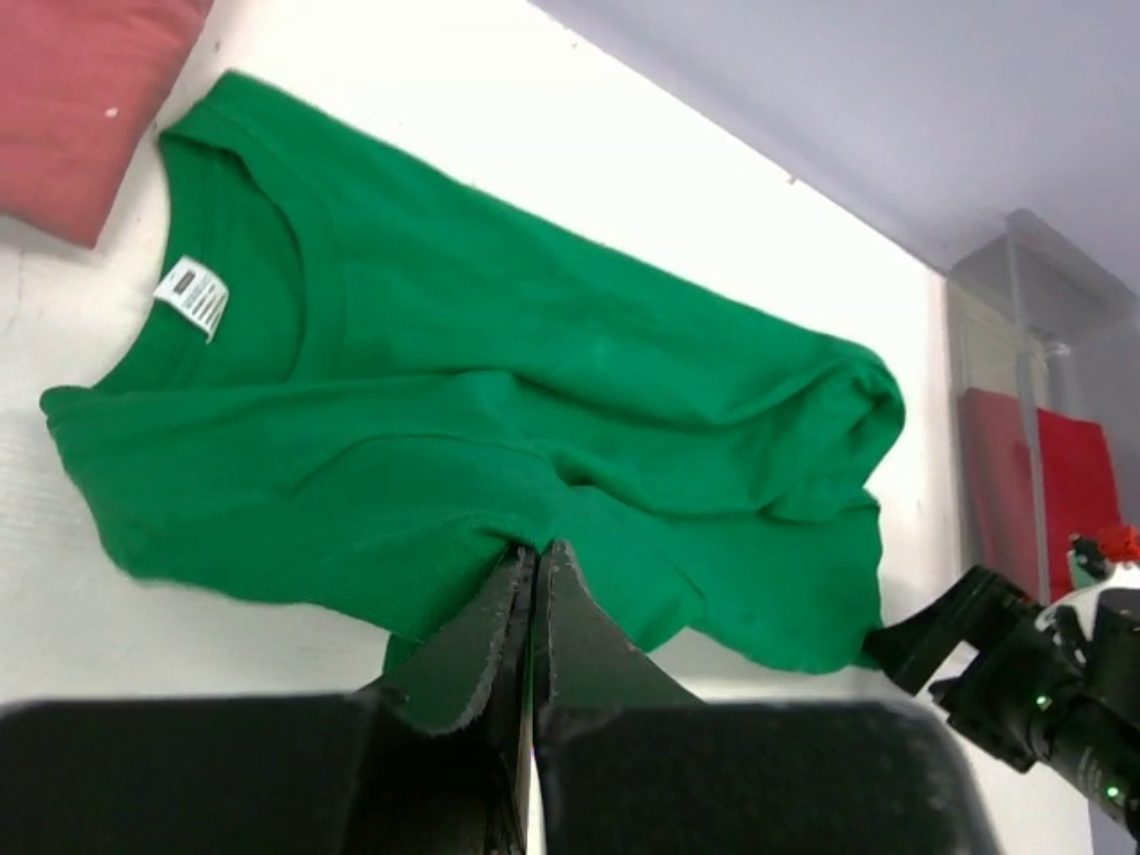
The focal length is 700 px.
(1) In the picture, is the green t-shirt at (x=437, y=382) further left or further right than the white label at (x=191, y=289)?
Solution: right
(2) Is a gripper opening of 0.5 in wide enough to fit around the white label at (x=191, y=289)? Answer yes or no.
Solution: no
